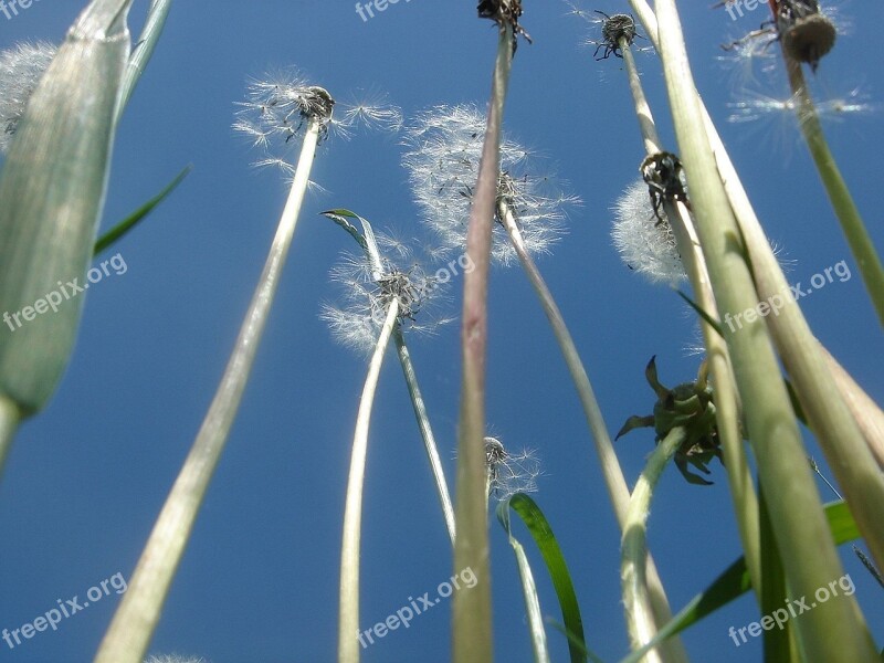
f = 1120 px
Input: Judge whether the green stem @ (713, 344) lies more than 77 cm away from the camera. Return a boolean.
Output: false
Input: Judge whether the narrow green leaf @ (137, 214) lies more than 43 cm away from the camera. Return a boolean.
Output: false
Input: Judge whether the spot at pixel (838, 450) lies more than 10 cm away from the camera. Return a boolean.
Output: true
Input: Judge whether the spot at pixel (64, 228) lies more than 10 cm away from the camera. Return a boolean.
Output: true
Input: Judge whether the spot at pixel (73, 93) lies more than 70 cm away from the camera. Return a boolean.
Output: false
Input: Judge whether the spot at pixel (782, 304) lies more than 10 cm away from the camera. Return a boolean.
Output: true
